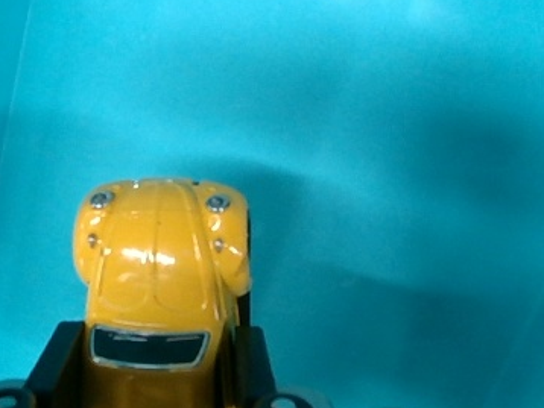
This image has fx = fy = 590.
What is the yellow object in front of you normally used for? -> It is a toy car, normally used for play.
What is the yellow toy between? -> Your black gripper fingers
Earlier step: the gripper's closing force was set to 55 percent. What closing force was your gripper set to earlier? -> 55 percent
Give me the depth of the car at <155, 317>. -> About 14.3 centimeters.
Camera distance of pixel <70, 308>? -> About 26.2 centimeters.
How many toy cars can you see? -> There is one toy car.
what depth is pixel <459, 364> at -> About 25.0 centimeters.
